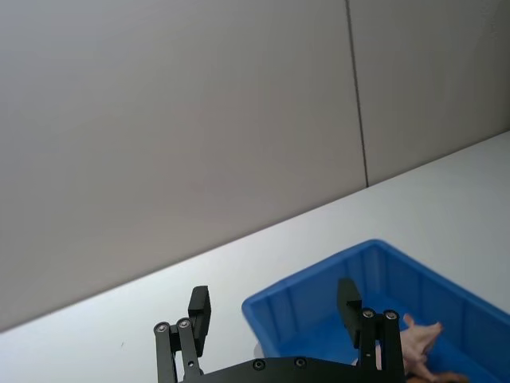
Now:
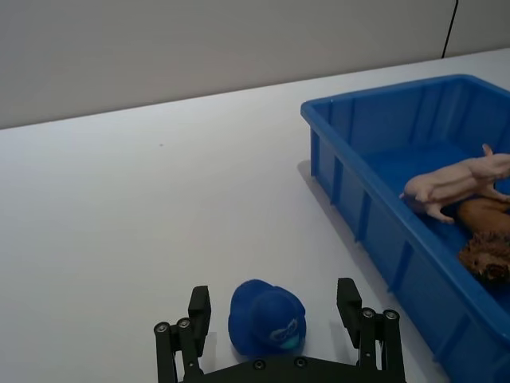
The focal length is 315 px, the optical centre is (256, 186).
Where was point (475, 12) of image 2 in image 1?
[381, 148]
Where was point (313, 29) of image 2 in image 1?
[251, 191]
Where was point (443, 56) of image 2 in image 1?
[368, 184]
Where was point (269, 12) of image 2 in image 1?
[210, 187]
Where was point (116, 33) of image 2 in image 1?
[74, 236]
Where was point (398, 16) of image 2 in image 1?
[320, 165]
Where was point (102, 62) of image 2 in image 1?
[62, 264]
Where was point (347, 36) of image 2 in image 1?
[282, 189]
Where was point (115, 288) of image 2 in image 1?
out of view
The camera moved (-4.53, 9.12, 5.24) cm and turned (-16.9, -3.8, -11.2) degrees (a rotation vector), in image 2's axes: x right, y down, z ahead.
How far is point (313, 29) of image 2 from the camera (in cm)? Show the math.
In image 1: (251, 191)
Lens distortion: small
With the camera's turn undone = (251, 191) rotated by (16.9, 3.8, 11.2) degrees = (281, 97)
Disparity in y = 97 - 29 = 68 px
Pixels from centre = 97 - 186 = -89 px
Depth = (focal length × move down - pixels from centre × move ahead) / disparity = (315 × 9.12 - (-89) × 5.24) / 68 = (2872.8 - (-466.36)) / 68 = 3339.16 / 68 = 49.1 cm
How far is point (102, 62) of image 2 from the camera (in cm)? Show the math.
In image 1: (62, 264)
Lens distortion: small
With the camera's turn undone = (62, 264) rotated by (16.9, 3.8, 11.2) degrees = (90, 134)
Disparity in y = 134 - 62 = 72 px
Pixels from centre = 134 - 186 = -52 px
Depth = (focal length × move down - pixels from centre × move ahead) / disparity = (315 × 9.12 - (-52) × 5.24) / 72 = (2872.8 - (-272.48)) / 72 = 3145.28 / 72 = 43.7 cm
